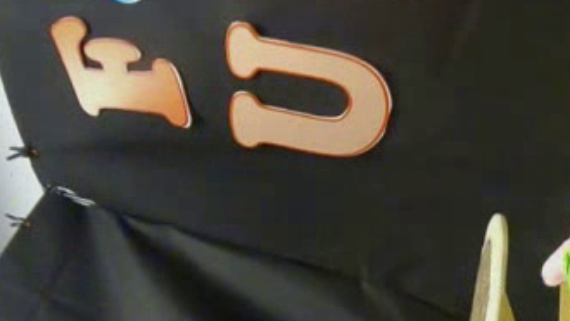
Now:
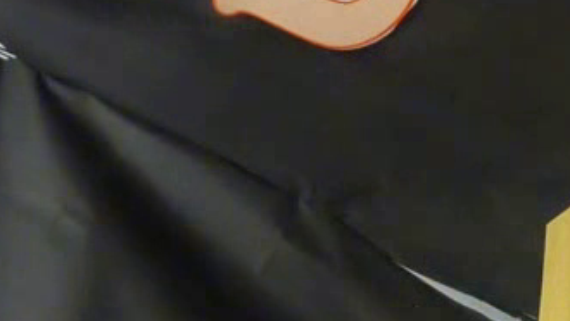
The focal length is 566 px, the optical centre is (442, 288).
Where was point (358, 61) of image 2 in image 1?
[369, 161]
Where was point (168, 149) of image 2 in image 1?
[245, 258]
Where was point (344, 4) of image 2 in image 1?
[337, 121]
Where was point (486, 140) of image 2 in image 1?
[495, 204]
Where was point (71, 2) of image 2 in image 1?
[122, 153]
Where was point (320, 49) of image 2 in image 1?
[335, 158]
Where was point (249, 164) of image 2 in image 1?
[317, 255]
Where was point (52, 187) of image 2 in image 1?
[159, 308]
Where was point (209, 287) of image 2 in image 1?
out of view
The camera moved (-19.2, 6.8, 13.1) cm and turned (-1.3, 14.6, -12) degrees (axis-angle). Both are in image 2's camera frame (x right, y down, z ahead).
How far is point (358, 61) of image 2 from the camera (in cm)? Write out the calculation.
Match in image 1: (369, 161)
Lens distortion: too large to triangulate
Depth ≈ 78.4 cm
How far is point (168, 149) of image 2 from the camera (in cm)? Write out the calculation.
Match in image 1: (245, 258)
Lens distortion: too large to triangulate
Depth ≈ 90.4 cm
